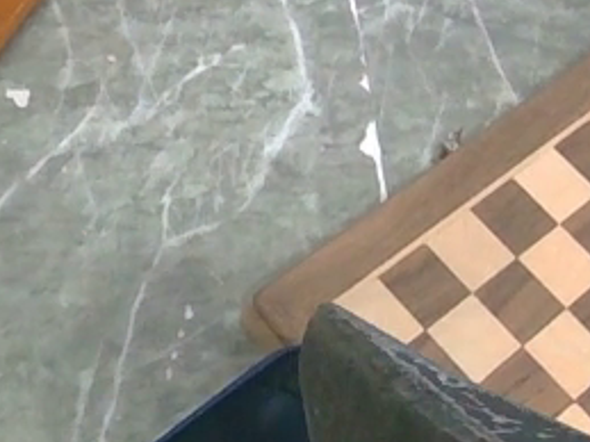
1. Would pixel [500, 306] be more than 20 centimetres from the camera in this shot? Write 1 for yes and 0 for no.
1
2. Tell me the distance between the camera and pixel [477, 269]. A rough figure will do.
The depth at pixel [477, 269] is 47 centimetres.
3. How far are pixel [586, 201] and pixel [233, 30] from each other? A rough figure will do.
As the crow flies, pixel [586, 201] to pixel [233, 30] is 19 centimetres.
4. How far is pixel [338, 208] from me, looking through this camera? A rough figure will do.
Pixel [338, 208] is at a depth of 49 centimetres.
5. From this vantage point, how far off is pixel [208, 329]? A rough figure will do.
Pixel [208, 329] is at a depth of 44 centimetres.
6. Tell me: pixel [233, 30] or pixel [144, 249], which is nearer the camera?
Comparing pixel [233, 30] and pixel [144, 249], the smaller distance from the camera belongs to pixel [144, 249].
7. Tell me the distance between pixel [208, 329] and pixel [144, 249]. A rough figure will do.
From pixel [208, 329] to pixel [144, 249] it is 5 centimetres.
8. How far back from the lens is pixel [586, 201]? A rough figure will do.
The distance from the camera to pixel [586, 201] is 51 centimetres.
